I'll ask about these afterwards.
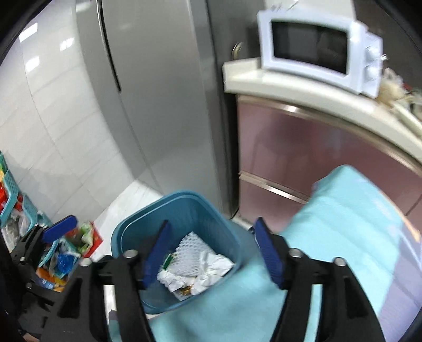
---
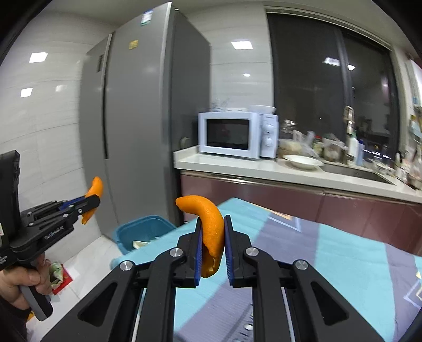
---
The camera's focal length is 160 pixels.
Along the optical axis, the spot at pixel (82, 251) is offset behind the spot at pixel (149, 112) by 39.6 cm.
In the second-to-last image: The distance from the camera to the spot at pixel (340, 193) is 19.2 cm.
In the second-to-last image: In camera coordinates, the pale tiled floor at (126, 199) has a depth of 126.4 cm.
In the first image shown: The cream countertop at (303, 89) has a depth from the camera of 31.4 cm.
